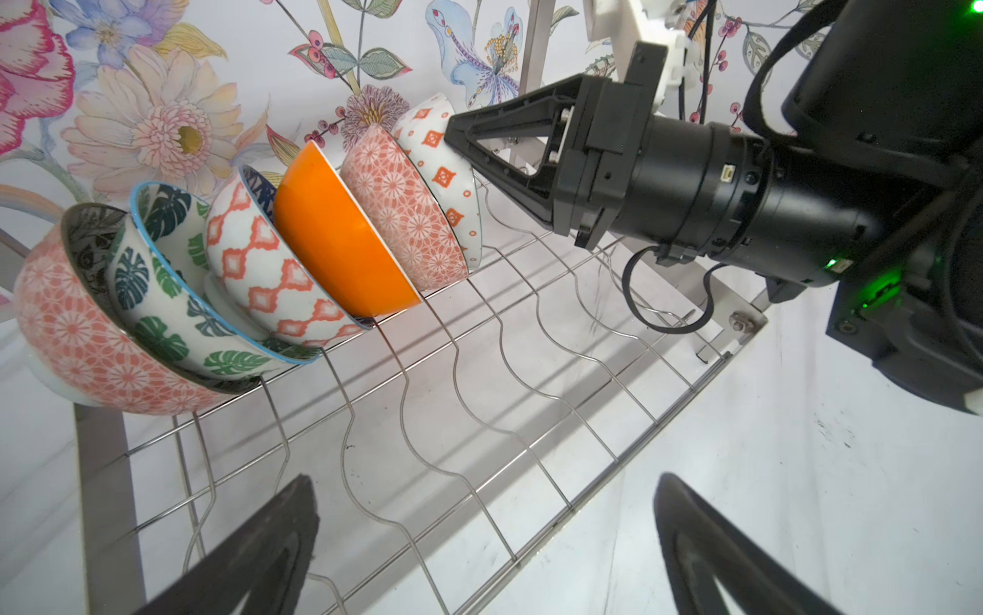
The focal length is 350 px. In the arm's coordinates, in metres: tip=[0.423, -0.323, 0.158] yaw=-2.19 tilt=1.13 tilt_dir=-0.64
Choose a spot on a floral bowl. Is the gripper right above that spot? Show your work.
Floral bowl: pixel (158, 263)
Going straight down, the gripper lands at: (469, 547)
Offset right in the image ~ -0.138 m
Offset up in the image ~ 0.083 m
Image right, in the arm's axes = (cos(yaw), sin(yaw)) = (cos(-2.19), sin(-2.19)) = (-0.580, -0.814)
Image up, in the arm's axes = (-sin(yaw), cos(yaw)) = (0.814, -0.580)
Move = offset right * image right + offset up * image up = -0.138 * (-0.580, -0.814) + 0.083 * (0.814, -0.580) = (0.148, 0.064) m
Goal = tip + move = (0.423, -0.323) + (0.148, 0.064) = (0.571, -0.259) m
Length of the move = sqrt(0.148**2 + 0.064**2) = 0.161 m
Lined up (within 0.02 m)? 0.161 >= 0.02, so no
